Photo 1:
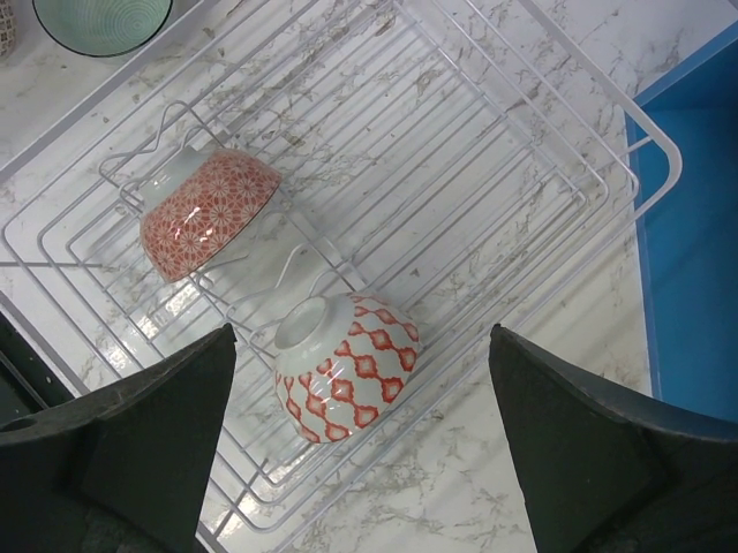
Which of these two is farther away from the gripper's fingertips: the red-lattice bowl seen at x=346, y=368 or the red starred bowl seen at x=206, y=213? The red starred bowl
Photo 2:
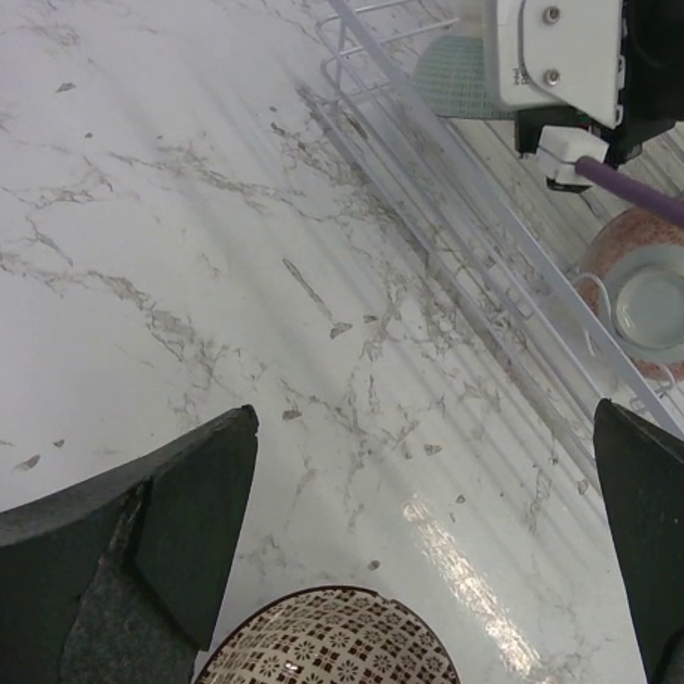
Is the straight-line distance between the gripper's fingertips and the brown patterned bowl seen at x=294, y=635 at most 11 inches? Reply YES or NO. YES
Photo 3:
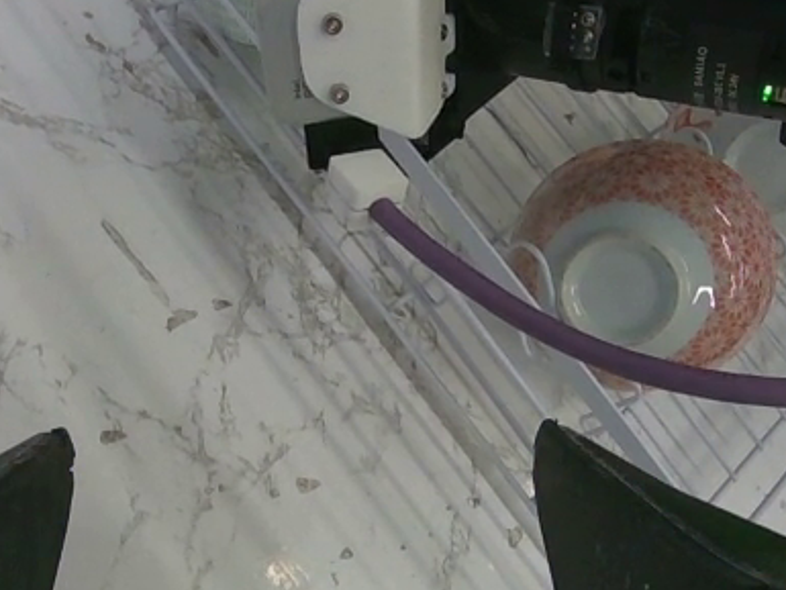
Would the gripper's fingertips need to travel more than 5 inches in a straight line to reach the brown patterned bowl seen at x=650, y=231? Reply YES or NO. YES
